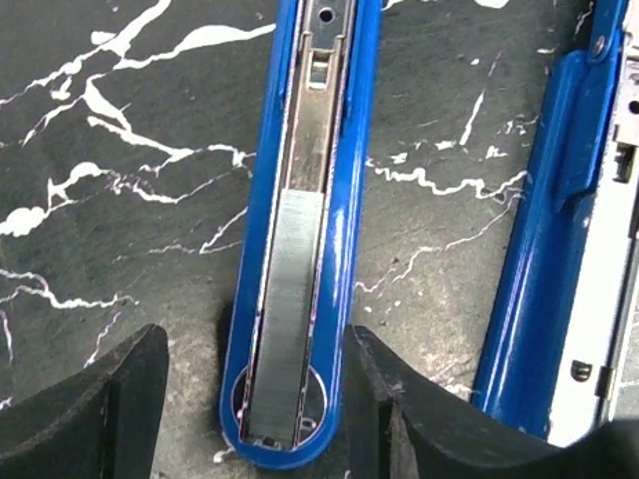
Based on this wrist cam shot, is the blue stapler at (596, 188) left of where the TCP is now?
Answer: No.
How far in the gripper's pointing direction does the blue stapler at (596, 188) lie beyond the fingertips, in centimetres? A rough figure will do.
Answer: 3cm forward.
